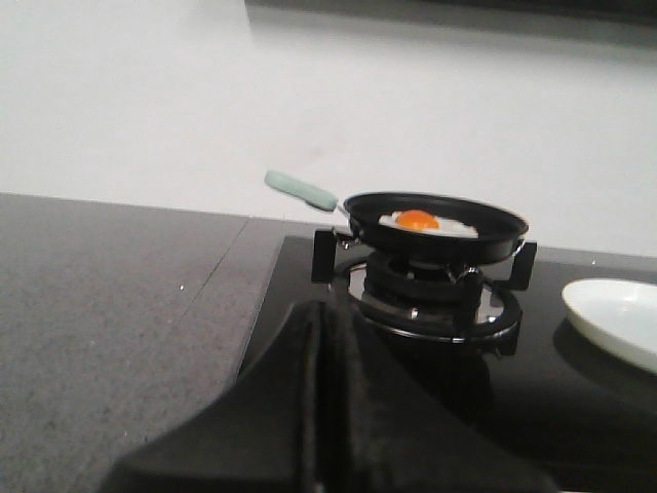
the spot at pixel 616,379 to the spot at pixel 68,454 dist (cm): 36.1
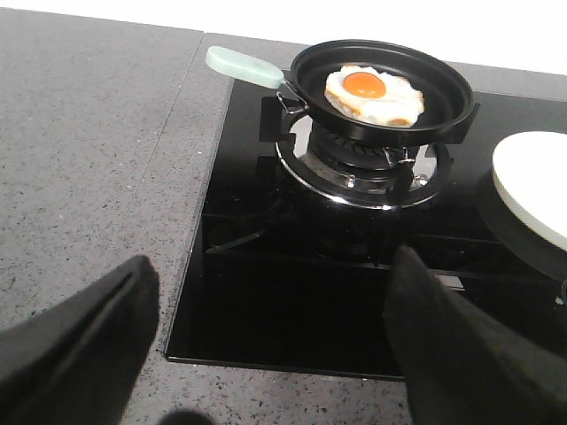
the spot at pixel 431,112 to the spot at pixel 410,273 dist (cm): 33.7
